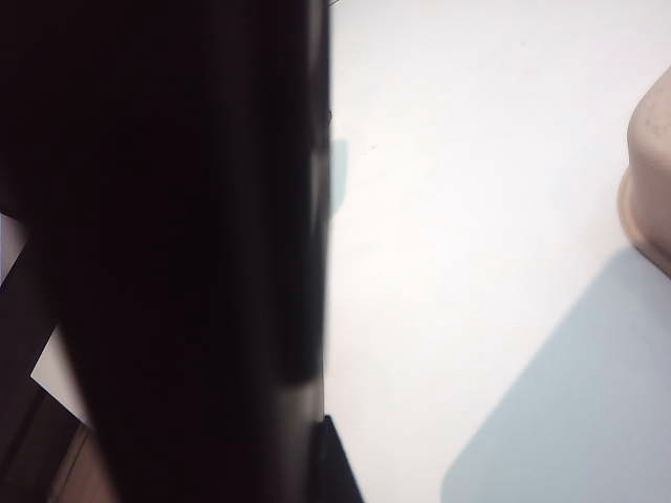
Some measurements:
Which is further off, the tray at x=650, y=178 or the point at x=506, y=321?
I'd go with the point at x=506, y=321.
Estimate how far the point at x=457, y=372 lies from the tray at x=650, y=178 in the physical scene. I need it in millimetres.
They're about 120 millimetres apart.
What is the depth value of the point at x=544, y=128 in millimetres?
Somewhere near 265 millimetres.
